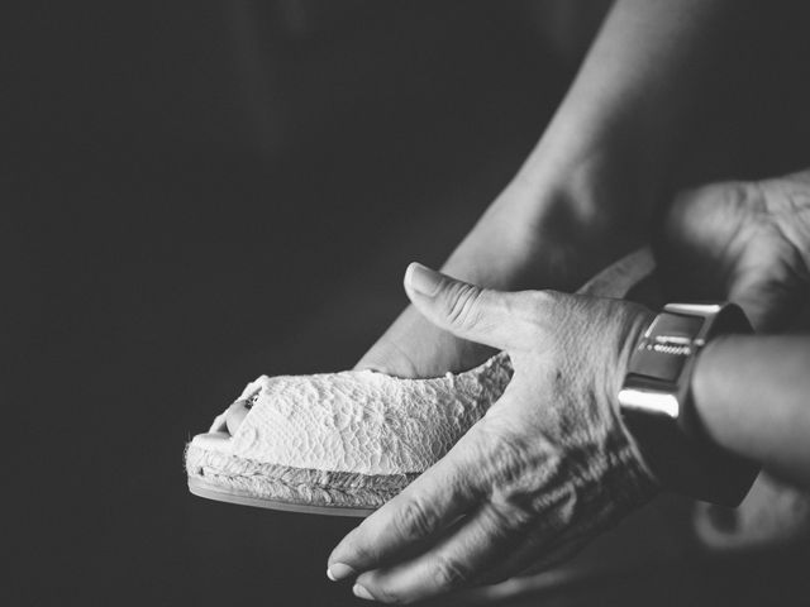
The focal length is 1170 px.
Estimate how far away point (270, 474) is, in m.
0.51
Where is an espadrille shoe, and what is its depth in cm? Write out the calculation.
Location: (353, 428)
Endpoints: (194, 492), (649, 272)
Span in pixels = √((649 - 194)² + (492 - 272)²) = 505 px
Real span ≈ 22.1 cm
Depth = focal length × real span / span in pixels = 1170 × 22.1 / 505 = 51.2 cm
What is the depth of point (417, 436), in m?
0.51
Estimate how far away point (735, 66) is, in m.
0.64
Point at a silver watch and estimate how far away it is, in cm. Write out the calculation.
Location: (675, 405)
Endpoints: (670, 304), (697, 498)
Span in pixels = √((697 - 670)² + (498 - 304)²) = 196 px
Real span ≈ 7.6 cm
Depth = focal length × real span / span in pixels = 1170 × 7.6 / 196 = 45.4 cm
